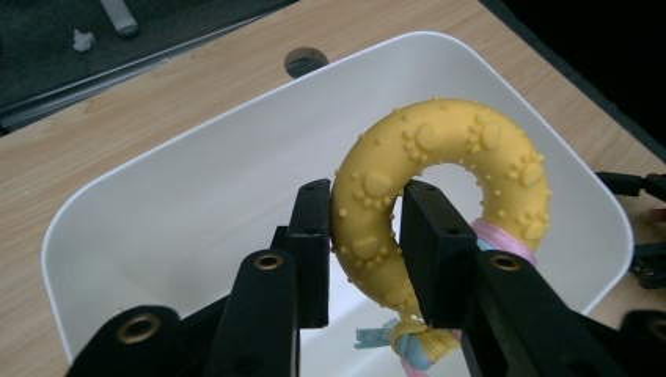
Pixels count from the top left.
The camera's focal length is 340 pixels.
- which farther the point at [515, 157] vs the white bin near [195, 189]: the white bin near [195, 189]
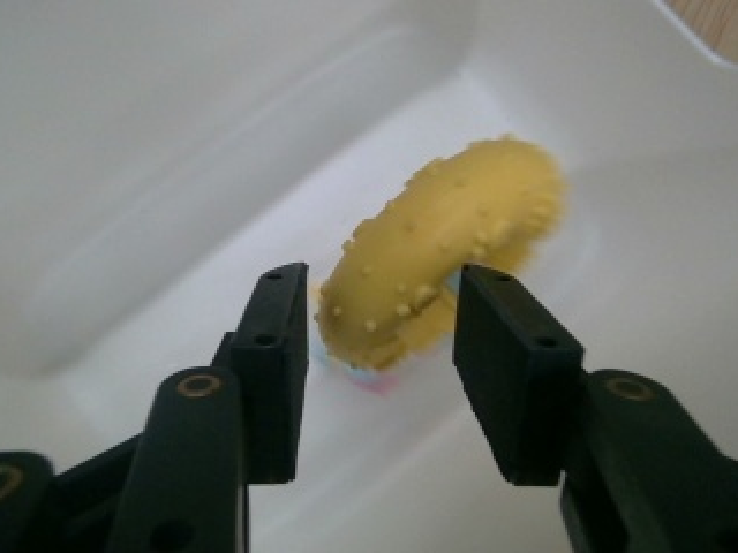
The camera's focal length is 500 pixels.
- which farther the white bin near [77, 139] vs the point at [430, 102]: the point at [430, 102]
